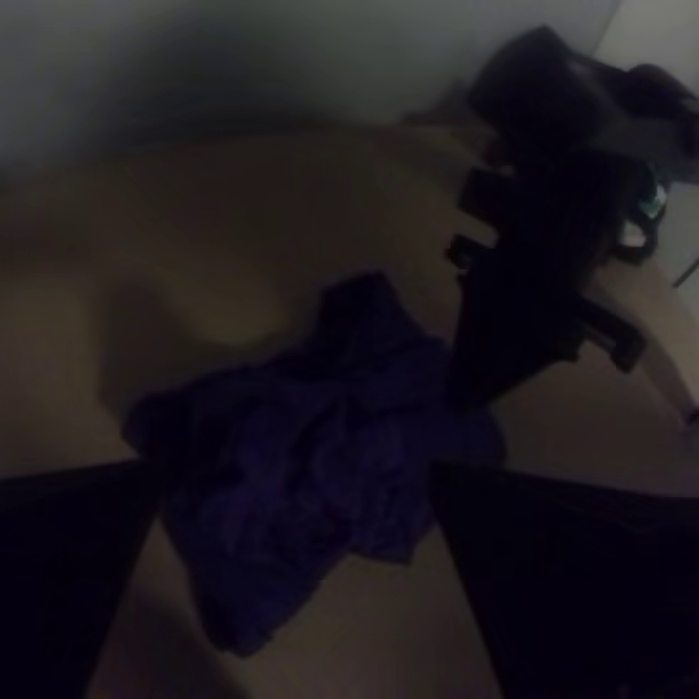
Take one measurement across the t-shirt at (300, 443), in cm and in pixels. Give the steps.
Real span: about 17.4 cm
Edges: (253, 365), (370, 558)
Apparent span = sqrt((370 - 253)^2 + (558 - 365)^2) = 226 px
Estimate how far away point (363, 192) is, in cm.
55.2
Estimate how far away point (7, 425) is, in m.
0.32
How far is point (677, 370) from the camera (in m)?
0.51
